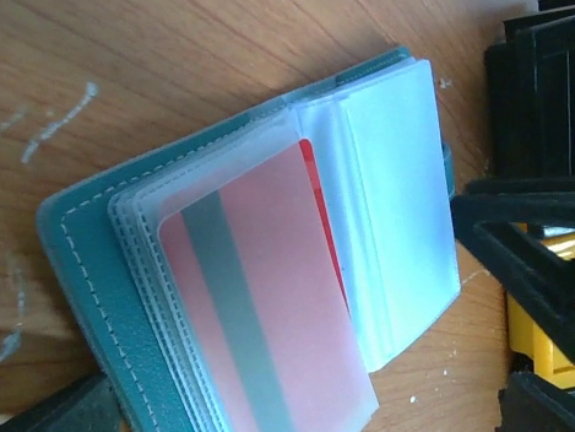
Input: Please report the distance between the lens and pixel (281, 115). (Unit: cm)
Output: Its depth is about 11.4 centimetres.
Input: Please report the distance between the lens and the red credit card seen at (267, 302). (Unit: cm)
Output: Its depth is about 10.8 centimetres.
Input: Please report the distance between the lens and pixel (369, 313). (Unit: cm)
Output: Its depth is about 14.6 centimetres.
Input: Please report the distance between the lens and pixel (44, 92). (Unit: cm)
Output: Its depth is about 8.6 centimetres.
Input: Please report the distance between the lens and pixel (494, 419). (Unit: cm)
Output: Its depth is about 33.7 centimetres.
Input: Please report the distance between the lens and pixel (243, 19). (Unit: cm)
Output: Its depth is about 12.4 centimetres.
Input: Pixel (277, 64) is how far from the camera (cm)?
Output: Maybe 13.5 centimetres.
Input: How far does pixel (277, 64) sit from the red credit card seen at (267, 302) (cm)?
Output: Around 6.8 centimetres.
